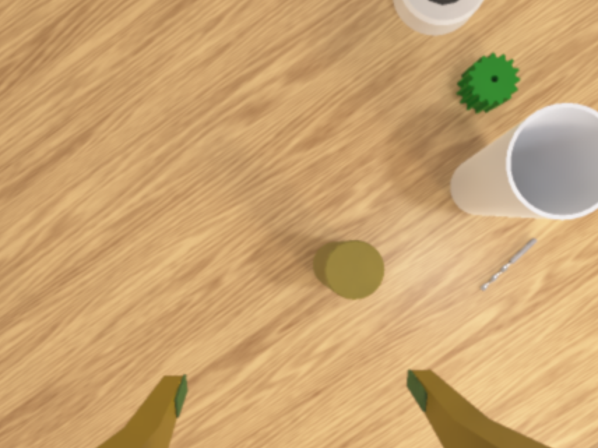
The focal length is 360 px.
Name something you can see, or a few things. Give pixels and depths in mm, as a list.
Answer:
- cup (544, 166): 363 mm
- gear (488, 83): 390 mm
- cylinder (349, 268): 303 mm

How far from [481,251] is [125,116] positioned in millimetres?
409

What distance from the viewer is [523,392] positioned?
397 millimetres

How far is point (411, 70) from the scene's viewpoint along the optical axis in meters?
0.409

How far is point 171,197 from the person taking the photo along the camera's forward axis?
377 millimetres

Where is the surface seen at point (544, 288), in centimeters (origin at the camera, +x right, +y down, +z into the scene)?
(25.8, 7.2, 40.7)

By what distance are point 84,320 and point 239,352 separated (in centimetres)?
17.4

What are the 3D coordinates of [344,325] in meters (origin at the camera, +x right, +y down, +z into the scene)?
(0.046, 0.113, 0.385)

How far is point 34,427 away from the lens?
34.6 centimetres

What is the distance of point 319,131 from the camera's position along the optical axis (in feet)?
1.301

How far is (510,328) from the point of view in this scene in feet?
1.315

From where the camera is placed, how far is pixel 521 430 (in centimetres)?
39.4

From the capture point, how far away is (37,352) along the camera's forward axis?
13.86 inches
